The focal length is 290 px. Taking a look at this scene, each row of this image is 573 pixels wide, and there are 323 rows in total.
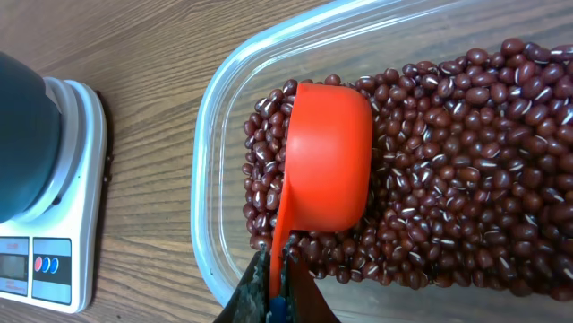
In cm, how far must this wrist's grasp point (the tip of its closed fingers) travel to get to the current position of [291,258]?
1.4

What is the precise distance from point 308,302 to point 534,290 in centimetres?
8.6

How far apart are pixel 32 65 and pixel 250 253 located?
0.45m

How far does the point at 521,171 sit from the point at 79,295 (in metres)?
0.31

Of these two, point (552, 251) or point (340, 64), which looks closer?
point (552, 251)

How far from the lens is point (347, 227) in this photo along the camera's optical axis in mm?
109

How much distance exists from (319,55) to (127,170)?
197 millimetres

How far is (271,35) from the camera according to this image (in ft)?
0.38

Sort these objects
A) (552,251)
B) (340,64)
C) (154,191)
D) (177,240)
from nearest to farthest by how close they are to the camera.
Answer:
(552,251) → (340,64) → (177,240) → (154,191)

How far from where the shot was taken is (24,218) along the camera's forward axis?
258mm

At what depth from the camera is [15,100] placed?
213mm

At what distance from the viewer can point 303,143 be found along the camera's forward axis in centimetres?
9.9

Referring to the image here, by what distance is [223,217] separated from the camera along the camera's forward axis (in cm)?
20.4

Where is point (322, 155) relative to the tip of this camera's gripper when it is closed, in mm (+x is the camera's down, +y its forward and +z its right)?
(-36, 4, 13)

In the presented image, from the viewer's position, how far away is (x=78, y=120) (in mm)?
261

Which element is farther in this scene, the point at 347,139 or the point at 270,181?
the point at 270,181

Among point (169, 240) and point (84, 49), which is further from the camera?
point (84, 49)

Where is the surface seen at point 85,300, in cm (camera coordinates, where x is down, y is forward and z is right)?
(11.8, 24.4, -16.8)

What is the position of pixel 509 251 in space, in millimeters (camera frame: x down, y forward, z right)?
(33, 104, 81)

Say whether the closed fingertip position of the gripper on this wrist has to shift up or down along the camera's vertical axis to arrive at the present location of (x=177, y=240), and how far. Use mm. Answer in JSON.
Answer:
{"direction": "down", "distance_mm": 26}

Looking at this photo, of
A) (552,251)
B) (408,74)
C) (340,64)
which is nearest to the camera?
(552,251)

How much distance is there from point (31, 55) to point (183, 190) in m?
0.39

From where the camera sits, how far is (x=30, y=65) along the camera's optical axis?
0.41 meters

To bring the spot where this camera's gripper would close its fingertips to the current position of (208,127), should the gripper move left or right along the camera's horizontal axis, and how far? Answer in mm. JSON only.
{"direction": "left", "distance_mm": 32}

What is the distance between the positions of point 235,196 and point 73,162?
0.534ft

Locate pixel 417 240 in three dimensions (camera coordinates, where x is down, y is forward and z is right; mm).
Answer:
(32, 117, 54)

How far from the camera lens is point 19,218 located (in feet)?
0.84
